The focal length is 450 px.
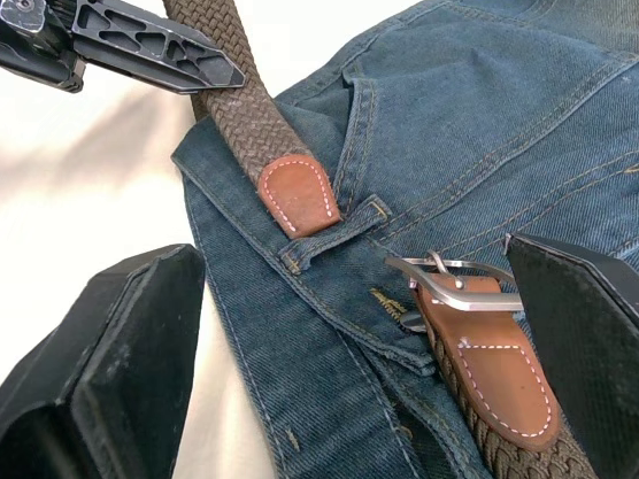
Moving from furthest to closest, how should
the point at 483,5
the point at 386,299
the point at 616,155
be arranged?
1. the point at 483,5
2. the point at 616,155
3. the point at 386,299

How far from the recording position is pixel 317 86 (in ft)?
0.95

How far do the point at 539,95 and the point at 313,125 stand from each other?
0.13 metres

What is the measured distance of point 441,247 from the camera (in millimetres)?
194

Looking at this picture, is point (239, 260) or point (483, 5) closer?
point (239, 260)

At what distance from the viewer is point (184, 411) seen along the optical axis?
3.25 inches

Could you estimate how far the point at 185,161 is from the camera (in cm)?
25.3

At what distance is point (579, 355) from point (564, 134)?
19.3cm

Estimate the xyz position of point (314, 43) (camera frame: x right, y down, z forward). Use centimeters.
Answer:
(-0.4, -14.4, 32.6)

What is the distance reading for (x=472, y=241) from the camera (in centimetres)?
19.4

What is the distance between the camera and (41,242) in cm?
26.2

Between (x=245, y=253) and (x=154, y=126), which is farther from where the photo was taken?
(x=154, y=126)

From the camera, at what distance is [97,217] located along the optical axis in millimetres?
266

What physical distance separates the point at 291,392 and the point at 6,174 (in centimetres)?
26.3

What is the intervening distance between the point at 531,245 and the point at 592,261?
0.02 meters

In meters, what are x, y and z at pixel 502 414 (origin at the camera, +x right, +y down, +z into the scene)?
(0.051, 0.048, 0.126)

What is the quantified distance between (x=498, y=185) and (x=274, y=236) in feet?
0.36

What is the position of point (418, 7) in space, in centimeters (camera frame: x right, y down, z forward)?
(7.3, -17.1, 32.5)

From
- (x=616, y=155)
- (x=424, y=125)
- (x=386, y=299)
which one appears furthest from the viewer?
(x=424, y=125)

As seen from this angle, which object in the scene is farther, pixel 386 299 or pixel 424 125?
pixel 424 125

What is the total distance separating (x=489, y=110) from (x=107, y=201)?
0.757ft

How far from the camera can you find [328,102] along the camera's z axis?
275mm

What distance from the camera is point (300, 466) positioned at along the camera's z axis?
14.6 centimetres
